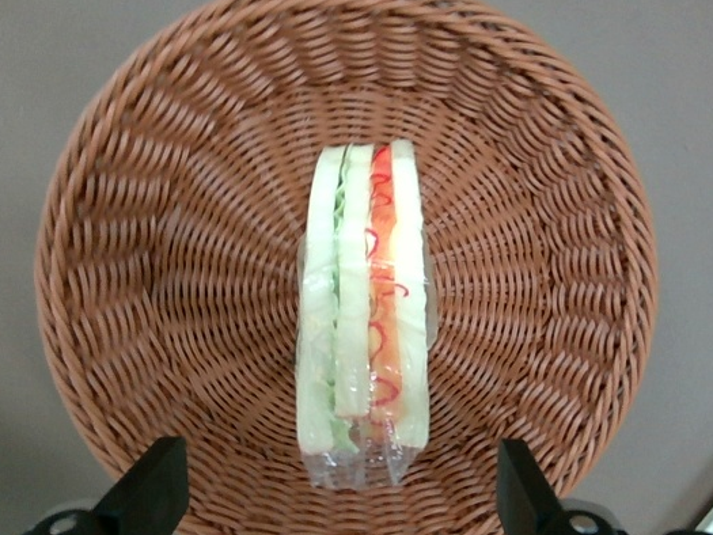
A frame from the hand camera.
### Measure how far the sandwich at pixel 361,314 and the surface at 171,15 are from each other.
Approx. 8.0 inches

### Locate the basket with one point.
151,217

